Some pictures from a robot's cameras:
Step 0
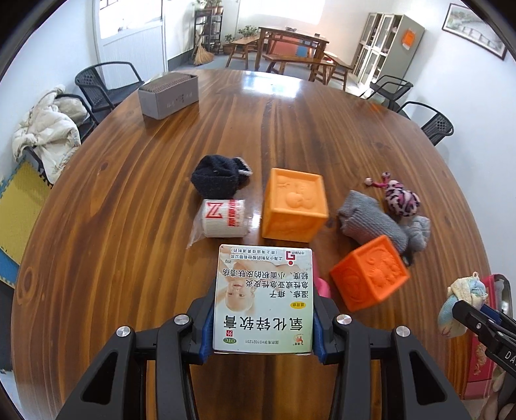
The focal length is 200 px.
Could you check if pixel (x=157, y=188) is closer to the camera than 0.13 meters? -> no
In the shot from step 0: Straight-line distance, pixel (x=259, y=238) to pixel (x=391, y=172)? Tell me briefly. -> Around 0.299 meters, point to point.
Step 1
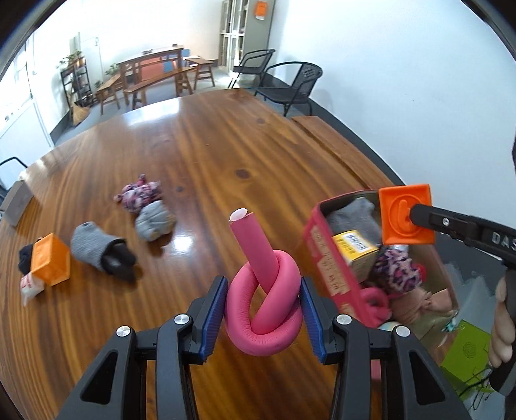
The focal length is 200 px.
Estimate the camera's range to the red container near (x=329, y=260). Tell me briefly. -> It's 0.223 meters away.
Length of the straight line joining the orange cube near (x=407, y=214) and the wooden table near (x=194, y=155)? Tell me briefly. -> That's roughly 0.368 meters.
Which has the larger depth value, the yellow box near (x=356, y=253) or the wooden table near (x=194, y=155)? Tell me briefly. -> The wooden table is farther.
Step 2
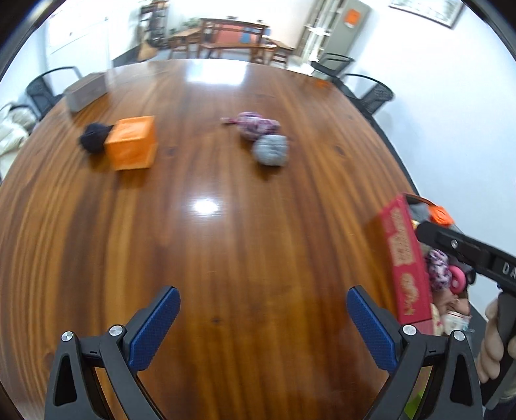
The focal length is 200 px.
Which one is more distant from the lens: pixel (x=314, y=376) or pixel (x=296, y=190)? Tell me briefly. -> Pixel (x=296, y=190) lies farther out.
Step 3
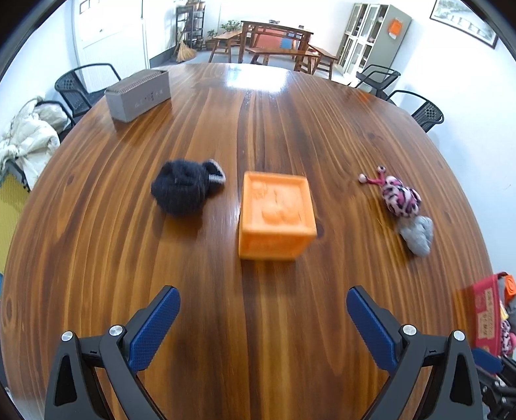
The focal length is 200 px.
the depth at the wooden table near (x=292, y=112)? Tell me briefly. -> About 0.333 meters from the camera.
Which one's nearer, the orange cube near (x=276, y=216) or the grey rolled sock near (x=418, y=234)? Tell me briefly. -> That would be the orange cube.
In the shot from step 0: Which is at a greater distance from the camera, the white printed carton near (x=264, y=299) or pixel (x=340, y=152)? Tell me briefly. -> My answer is pixel (x=340, y=152).
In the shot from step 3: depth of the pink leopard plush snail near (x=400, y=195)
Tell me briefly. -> Roughly 0.207 meters.
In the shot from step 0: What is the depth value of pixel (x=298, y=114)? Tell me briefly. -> Around 0.381 meters.
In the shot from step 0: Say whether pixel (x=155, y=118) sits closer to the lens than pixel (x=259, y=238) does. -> no
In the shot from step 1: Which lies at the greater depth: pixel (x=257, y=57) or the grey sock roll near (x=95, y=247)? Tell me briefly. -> Pixel (x=257, y=57) is the more distant one.
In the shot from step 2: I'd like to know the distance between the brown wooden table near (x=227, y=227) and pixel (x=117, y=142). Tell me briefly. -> Close to 0.180 meters.
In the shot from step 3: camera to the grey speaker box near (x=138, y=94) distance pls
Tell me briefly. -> Maybe 0.255 meters.
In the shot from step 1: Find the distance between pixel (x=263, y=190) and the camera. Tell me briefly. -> Estimated at 0.335 meters.
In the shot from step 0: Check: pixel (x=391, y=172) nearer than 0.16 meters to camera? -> no
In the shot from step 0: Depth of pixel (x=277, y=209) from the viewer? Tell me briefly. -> Pixel (x=277, y=209) sits about 0.173 meters away.
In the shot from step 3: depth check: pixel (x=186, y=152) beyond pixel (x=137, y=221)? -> yes
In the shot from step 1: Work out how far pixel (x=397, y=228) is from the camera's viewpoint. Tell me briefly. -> Around 0.147 meters.
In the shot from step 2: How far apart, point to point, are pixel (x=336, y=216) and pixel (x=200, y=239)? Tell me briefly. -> Roughly 0.186 meters in a straight line.
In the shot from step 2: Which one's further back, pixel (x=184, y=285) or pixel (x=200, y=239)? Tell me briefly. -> Pixel (x=200, y=239), I'd say.
